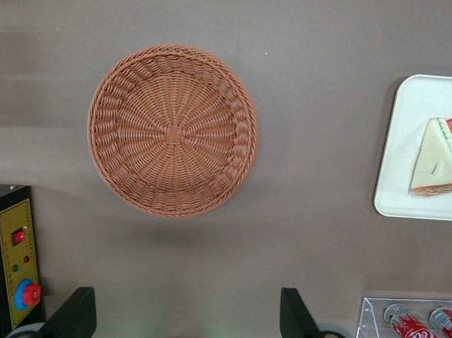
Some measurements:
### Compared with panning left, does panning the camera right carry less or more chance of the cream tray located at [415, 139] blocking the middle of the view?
More

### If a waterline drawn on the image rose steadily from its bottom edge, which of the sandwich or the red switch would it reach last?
The sandwich

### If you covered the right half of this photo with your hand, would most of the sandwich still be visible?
No

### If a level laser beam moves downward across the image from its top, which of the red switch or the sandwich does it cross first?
The sandwich

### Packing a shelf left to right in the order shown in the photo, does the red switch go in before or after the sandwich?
Before

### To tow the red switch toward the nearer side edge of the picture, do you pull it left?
Yes

